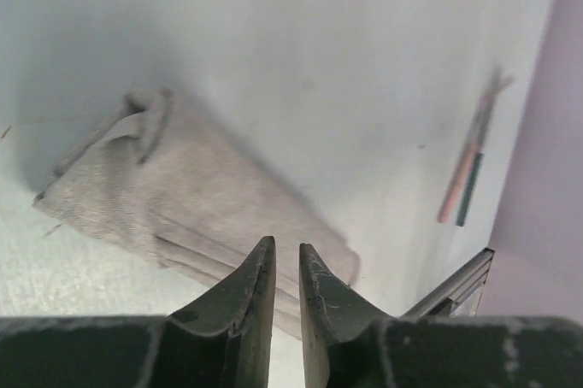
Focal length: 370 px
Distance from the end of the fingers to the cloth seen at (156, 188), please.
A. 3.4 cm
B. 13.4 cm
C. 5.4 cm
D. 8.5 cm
D
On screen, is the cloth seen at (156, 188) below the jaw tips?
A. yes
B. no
B
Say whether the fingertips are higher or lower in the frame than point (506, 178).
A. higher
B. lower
B
